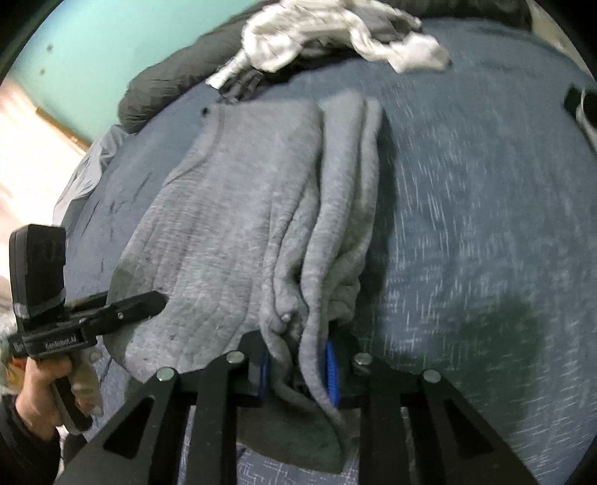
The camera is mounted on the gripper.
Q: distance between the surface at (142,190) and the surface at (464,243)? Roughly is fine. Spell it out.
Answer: Twenty-three inches.
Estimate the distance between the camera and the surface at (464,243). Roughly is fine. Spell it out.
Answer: Five inches.
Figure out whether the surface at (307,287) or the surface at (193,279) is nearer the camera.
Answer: The surface at (307,287).
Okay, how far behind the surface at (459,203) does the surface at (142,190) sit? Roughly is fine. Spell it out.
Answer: Eleven inches.
